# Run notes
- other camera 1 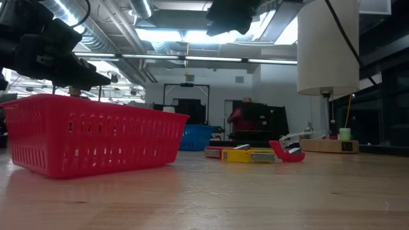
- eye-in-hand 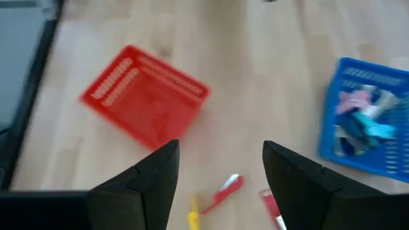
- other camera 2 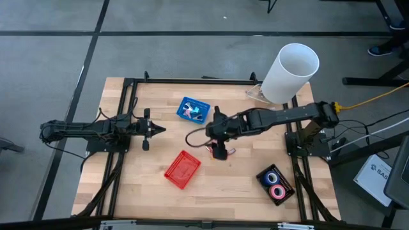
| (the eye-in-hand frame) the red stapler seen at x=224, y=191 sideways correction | 0.017 metres right |
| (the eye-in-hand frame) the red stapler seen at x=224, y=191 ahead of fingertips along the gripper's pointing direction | 0.134 metres |
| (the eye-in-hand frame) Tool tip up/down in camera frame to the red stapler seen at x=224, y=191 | down |
